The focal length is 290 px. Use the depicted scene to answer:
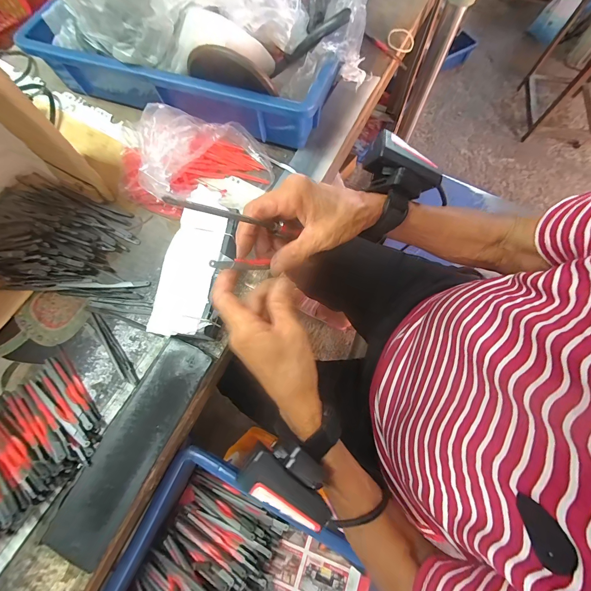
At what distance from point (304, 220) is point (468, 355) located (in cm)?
18.3

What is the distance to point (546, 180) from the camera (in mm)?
1125

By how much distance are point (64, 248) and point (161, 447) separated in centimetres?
25.6

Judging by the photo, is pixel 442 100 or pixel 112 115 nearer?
pixel 112 115

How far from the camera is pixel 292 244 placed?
24.5 centimetres

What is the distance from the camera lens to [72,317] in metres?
0.344

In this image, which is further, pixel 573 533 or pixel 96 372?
pixel 96 372

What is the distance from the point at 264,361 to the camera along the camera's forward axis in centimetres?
22.4

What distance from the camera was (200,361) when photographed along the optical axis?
1.035ft

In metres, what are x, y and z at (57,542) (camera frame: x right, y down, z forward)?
(-0.223, 0.231, 0.271)

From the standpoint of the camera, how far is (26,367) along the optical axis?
0.329 meters

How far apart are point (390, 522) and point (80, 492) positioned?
0.290m

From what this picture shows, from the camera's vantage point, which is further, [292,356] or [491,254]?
[491,254]

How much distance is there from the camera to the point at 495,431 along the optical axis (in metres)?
0.201

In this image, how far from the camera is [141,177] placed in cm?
32.6

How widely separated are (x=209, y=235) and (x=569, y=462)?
1.114 feet

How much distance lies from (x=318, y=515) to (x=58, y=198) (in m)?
0.445

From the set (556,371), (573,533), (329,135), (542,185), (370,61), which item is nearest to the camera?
(573,533)

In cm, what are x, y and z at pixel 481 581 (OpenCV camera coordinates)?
(12.5, 19.2, 19.4)

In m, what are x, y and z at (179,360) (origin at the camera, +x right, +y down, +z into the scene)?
(-0.126, 0.071, 0.317)

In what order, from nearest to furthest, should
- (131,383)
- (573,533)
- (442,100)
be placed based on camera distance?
(573,533), (131,383), (442,100)

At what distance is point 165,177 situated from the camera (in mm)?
336

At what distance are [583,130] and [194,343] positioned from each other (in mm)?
1656
